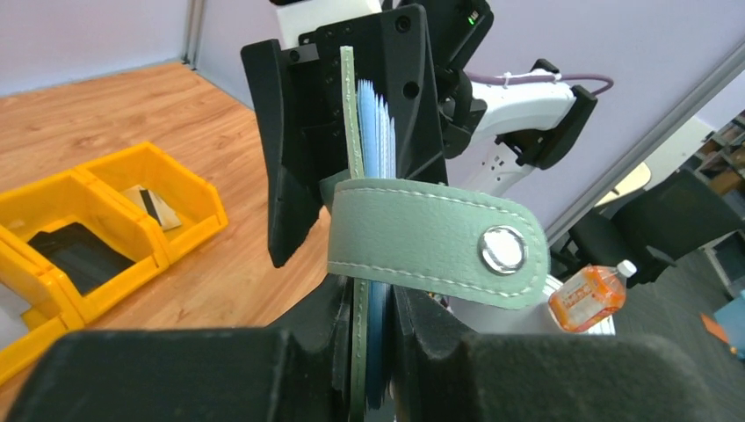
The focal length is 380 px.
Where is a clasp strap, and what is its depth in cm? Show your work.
Pixel: (439, 241)
Edge pixels: (331, 217), (549, 262)
Size in the image = √((549 - 331)² + (262 - 217)²) = 223 px
Physical size ≈ 5.0 cm
Distance = focal length × physical size / size in the image = 380 × 5.0 / 223 = 8.5 cm
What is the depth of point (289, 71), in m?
0.208
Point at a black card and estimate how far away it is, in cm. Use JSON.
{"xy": [75, 255], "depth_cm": 50.5}
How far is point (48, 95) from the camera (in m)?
0.684
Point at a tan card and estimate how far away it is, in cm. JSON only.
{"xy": [153, 203], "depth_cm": 61.5}
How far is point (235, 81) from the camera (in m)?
1.000
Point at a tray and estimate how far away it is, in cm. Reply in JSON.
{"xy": [190, 180], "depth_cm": 59.6}
